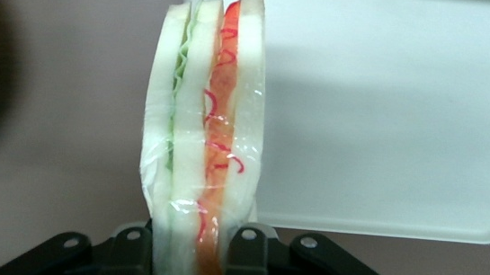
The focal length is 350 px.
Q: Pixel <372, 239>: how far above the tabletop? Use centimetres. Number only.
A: 0.0
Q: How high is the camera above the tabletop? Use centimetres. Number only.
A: 35.4
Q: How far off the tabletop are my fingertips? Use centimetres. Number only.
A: 20.7
